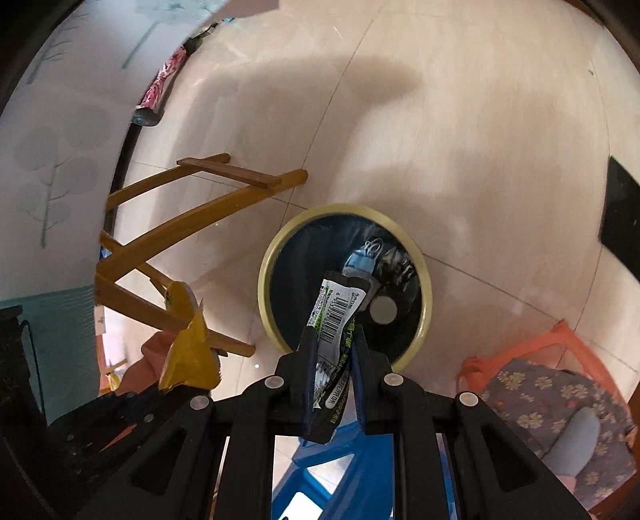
Where in the image can you see the open bin? Not visible? Then just say absent.
(265, 280)
Say which is nearer to the lens: the spot at (253, 335) or the spot at (429, 150).
The spot at (429, 150)
Which is nearer in depth, the spot at (344, 392) or the wooden bench leg at pixel (200, 216)? Not visible? Then just say absent.
The spot at (344, 392)
